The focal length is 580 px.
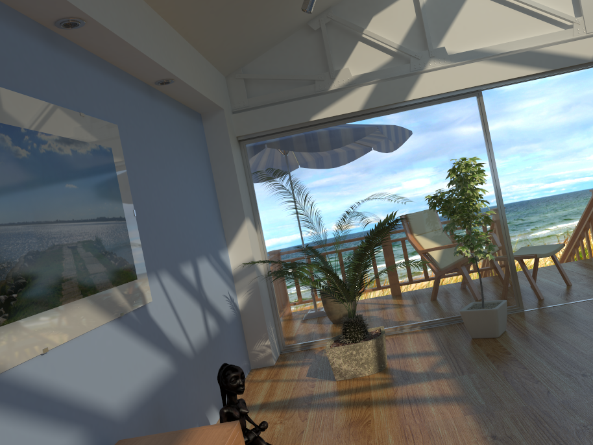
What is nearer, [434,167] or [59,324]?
[59,324]

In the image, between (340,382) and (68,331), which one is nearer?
(68,331)

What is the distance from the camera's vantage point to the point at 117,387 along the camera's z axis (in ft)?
8.14

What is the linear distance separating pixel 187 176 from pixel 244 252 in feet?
3.32

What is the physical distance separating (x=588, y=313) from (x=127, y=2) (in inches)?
157

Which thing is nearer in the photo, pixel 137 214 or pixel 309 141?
pixel 137 214

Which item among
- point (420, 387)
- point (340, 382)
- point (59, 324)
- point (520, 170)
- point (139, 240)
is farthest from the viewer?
point (520, 170)

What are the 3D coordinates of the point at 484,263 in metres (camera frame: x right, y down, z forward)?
(1.66, 0.36, 5.07)

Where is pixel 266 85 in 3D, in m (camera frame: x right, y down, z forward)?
(-0.27, -1.24, 5.20)

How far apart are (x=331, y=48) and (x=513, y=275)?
2573 millimetres

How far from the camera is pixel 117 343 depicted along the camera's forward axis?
256 centimetres

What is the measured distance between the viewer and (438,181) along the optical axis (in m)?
5.09

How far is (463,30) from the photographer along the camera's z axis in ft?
16.4

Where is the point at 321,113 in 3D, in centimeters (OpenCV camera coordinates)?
(22, -96, 506)

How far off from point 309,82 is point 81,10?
2.99m

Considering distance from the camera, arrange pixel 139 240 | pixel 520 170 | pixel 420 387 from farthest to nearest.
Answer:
1. pixel 520 170
2. pixel 420 387
3. pixel 139 240

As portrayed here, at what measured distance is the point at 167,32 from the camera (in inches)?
141

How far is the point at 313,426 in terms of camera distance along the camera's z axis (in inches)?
130

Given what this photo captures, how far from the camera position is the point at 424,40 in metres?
5.04

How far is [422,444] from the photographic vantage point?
278 cm

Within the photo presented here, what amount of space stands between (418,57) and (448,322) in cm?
235

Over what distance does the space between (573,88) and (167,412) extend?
10525 millimetres

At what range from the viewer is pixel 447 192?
4.65m
